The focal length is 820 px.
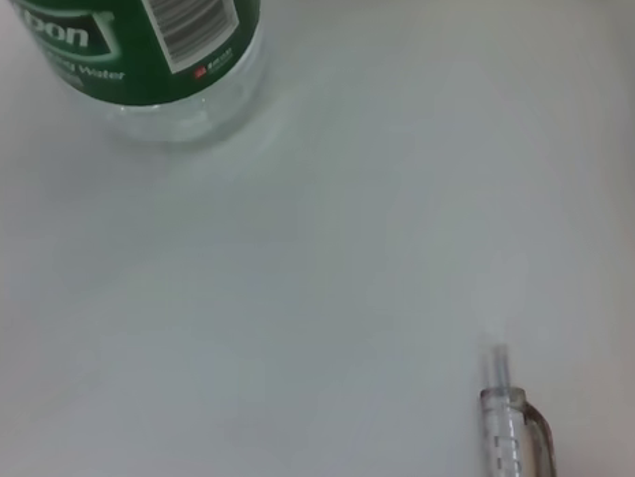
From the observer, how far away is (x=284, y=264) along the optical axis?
219mm

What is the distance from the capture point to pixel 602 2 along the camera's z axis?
244 mm

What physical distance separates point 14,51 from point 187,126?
0.067m

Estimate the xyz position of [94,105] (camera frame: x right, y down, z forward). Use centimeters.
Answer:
(-5.7, -3.4, 21.2)

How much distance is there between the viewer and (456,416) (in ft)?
0.667

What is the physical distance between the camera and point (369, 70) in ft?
0.786

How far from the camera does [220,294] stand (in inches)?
8.55

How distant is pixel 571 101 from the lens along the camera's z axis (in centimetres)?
23.3

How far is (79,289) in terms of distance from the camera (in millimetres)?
219

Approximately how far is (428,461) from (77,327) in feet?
0.315

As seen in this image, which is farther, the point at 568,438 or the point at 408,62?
the point at 408,62

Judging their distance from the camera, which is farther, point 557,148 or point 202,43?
point 557,148

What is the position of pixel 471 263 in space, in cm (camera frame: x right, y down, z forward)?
(4.0, 0.6, 21.7)

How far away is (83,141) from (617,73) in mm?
152

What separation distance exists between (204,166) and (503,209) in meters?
0.083

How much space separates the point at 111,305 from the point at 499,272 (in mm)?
102

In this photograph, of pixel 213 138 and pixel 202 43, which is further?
pixel 213 138

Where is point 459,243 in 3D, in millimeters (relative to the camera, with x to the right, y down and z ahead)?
(38, 1, 219)

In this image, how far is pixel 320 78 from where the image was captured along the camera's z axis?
239 millimetres

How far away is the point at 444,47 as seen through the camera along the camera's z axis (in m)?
0.241

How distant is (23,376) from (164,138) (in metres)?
0.072
